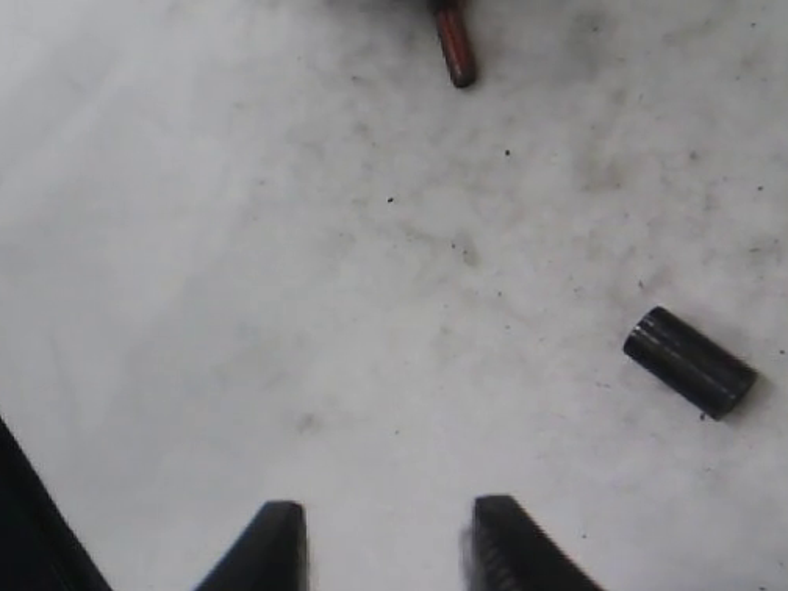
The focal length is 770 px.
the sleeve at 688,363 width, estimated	0.017 metres
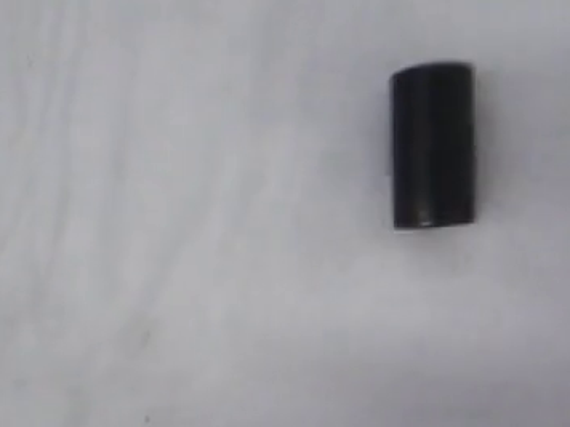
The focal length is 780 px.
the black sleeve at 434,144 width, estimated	0.018 metres
